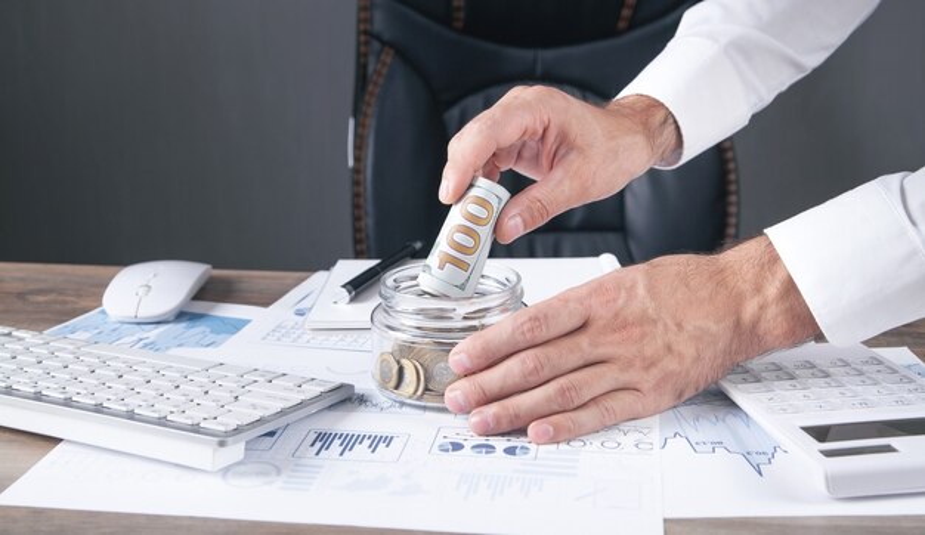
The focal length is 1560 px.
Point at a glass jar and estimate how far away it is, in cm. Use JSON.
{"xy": [432, 330], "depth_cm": 99.5}
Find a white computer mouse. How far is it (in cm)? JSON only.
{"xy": [154, 290], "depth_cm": 123.0}
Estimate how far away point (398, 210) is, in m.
1.488
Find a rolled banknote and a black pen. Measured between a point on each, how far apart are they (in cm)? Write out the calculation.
Rolled banknote: at (464, 241), depth ≈ 98.7 cm
Black pen: at (374, 272), depth ≈ 124.6 cm
Offset across the image ≈ 7.5 cm
Depth offset = 124.6 - 98.7 = 25.9 cm
Straight-line distance = √(offset across the image² + depth offset²) = √(7.5² + 25.9²) = 27.0 cm
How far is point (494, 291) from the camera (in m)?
1.022
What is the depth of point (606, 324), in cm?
100.4
